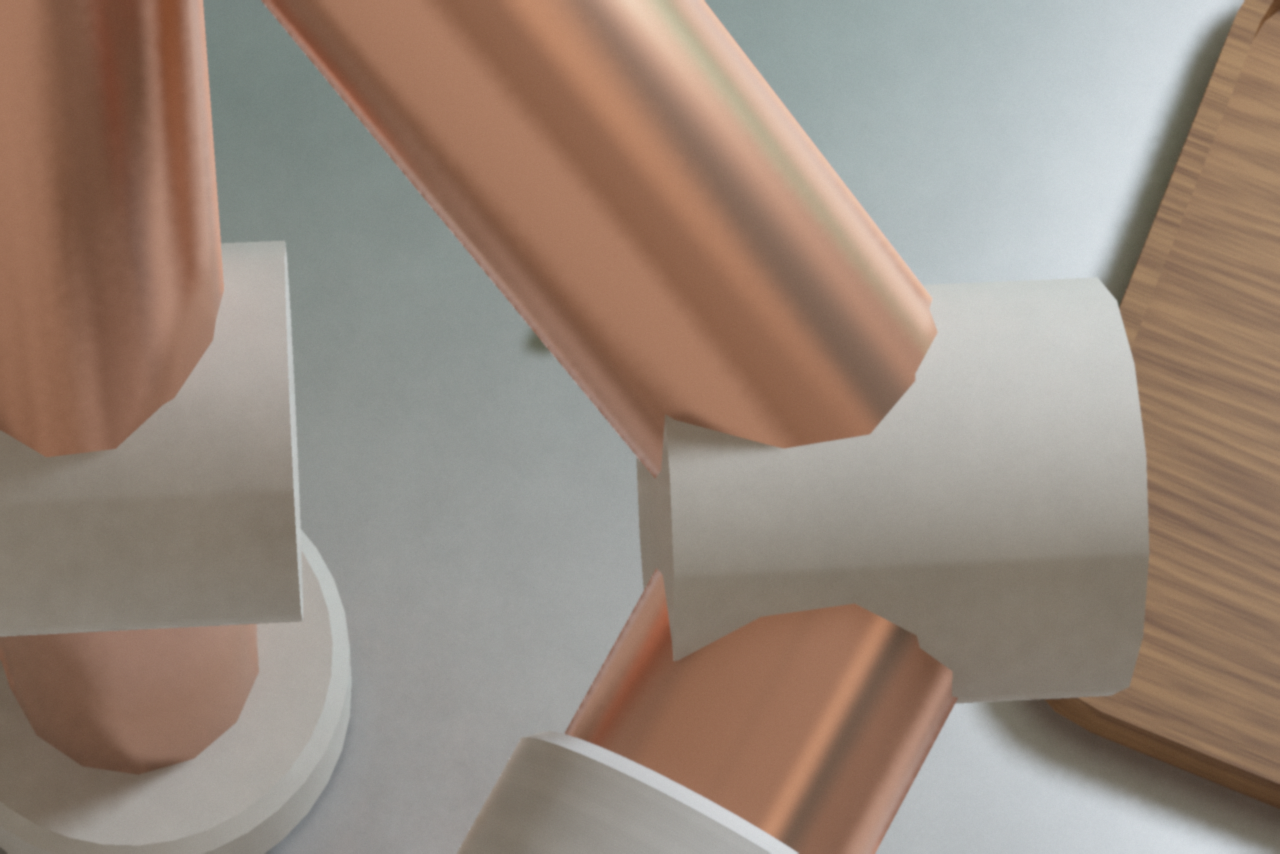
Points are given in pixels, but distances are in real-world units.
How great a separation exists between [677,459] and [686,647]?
0.035 metres

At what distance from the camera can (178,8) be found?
0.695 m

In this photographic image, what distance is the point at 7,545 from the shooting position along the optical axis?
0.751m

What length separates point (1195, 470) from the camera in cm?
98.3

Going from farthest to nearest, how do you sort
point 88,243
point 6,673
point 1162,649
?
point 1162,649
point 6,673
point 88,243

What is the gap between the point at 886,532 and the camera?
2.217 ft

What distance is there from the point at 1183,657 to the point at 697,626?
31.3 cm

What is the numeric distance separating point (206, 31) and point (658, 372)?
0.379 metres

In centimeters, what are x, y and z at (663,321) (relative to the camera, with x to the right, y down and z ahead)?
(0.4, -1.8, 66.5)

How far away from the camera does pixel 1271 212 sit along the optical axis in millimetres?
1011

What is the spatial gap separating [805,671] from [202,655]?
215mm

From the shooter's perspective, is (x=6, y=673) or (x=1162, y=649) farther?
(x=1162, y=649)

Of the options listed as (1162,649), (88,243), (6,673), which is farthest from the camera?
(1162,649)

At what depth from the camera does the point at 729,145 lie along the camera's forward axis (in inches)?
26.01

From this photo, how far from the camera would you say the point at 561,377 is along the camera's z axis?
98.6 cm

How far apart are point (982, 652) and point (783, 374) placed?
65mm

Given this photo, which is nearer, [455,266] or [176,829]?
[176,829]

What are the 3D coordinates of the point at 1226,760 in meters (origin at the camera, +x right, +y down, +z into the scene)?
(0.145, 0.083, 0.939)

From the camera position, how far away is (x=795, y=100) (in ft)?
3.345

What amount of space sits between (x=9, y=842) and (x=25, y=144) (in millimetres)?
271

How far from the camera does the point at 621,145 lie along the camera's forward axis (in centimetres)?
65.1

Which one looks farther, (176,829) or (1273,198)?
(1273,198)

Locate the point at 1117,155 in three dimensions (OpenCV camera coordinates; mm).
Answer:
(128, -73, 1019)
